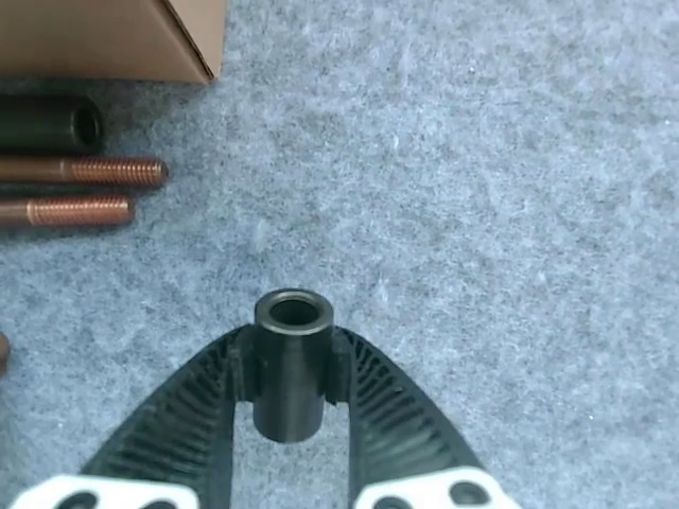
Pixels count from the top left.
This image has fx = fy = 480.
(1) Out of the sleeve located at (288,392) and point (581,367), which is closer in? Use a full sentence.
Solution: The nearer to the camera, of the sleeve located at (288,392) and point (581,367), is the sleeve located at (288,392).
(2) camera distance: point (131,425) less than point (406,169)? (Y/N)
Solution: Y
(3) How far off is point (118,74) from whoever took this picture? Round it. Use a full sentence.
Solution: The distance from the camera to point (118,74) is 16 centimetres.
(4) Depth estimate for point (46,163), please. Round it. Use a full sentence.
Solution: The estimated depth of point (46,163) from the camera is 15 centimetres.
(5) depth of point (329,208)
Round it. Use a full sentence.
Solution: Seen from the camera, point (329,208) lies at a depth of 16 centimetres.
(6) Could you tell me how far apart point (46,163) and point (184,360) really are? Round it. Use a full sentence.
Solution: Taking depth into account, point (46,163) and point (184,360) are 8 centimetres apart.
